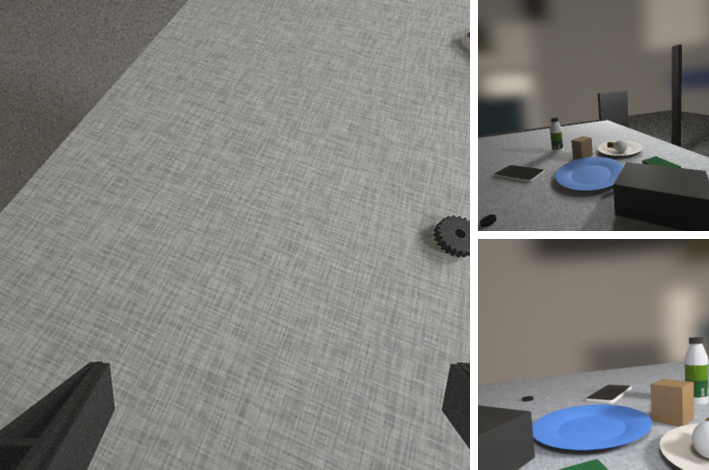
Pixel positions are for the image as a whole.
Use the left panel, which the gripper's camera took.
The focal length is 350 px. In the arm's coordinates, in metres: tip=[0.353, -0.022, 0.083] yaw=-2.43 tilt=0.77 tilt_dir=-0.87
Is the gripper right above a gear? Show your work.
Gear: pixel (464, 234)
Spot straight below the gripper: (256, 405)
Error right in the picture ≈ 0.144 m
Error up in the picture ≈ 0.107 m
Picture right, in the arm's axes = (cos(yaw), sin(yaw)) = (cos(-2.43), sin(-2.43)) = (-0.757, -0.653)
Picture up, in the arm's axes = (-sin(yaw), cos(yaw)) = (0.653, -0.757)
Move = error right * picture right + error up * picture up = 0.144 * (-0.757, -0.653) + 0.107 * (0.653, -0.757) = (-0.039, -0.175) m
Goal = tip + move = (0.353, -0.022) + (-0.039, -0.175) = (0.314, -0.197) m
Length of the move = sqrt((-0.039)^2 + (-0.175)^2) = 0.179 m
Lined up (within 0.02 m)? 0.179 >= 0.02, so no
